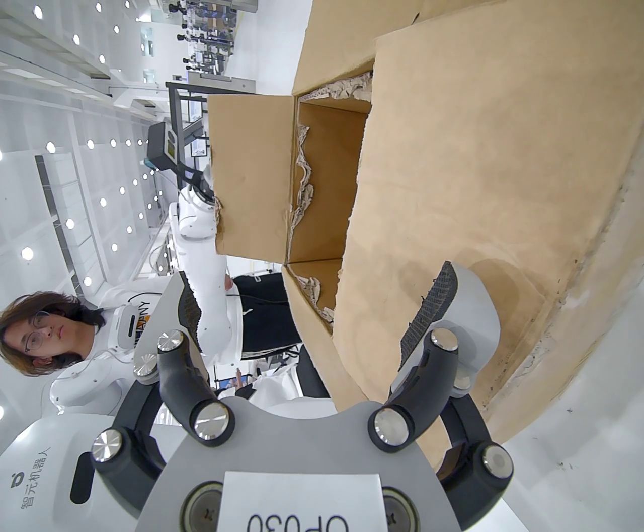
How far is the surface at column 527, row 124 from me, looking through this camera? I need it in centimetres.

8.0 centimetres.

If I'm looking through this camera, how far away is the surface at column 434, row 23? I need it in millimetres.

104 millimetres.

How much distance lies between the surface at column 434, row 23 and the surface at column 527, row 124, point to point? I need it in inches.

2.7 inches.

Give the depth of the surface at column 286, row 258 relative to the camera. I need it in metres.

0.363 metres.

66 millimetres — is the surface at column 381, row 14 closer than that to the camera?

No.

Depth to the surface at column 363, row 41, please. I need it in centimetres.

16.1 centimetres.

